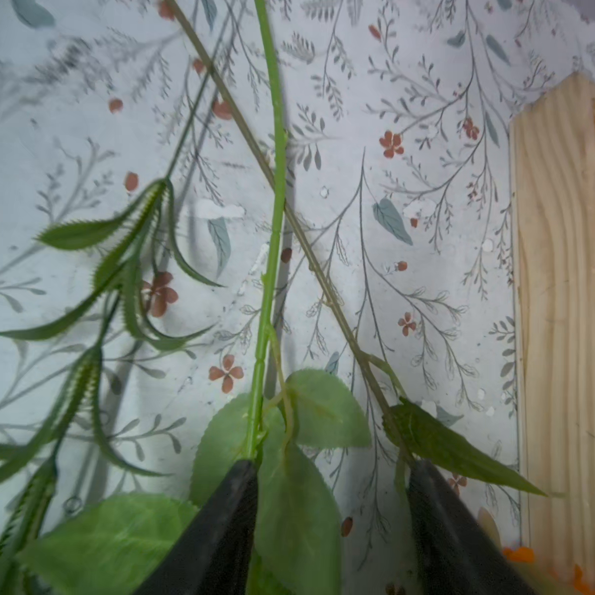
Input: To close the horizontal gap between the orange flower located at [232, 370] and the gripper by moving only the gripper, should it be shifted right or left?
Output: Left.
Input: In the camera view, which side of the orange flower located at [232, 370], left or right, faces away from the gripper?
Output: Left.
